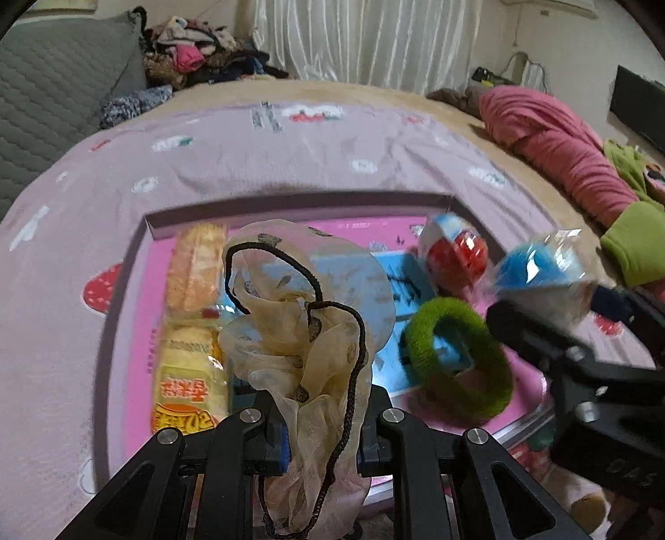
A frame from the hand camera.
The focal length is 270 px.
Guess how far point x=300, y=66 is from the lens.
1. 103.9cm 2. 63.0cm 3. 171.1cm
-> 3
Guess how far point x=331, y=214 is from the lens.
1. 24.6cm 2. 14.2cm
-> 1
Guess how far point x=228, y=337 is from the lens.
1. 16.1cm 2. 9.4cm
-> 2
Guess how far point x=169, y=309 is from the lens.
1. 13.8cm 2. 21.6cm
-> 1
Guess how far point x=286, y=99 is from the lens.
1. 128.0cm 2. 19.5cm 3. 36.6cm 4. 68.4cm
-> 4
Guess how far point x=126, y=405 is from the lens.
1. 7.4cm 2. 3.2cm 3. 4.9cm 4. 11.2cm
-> 4
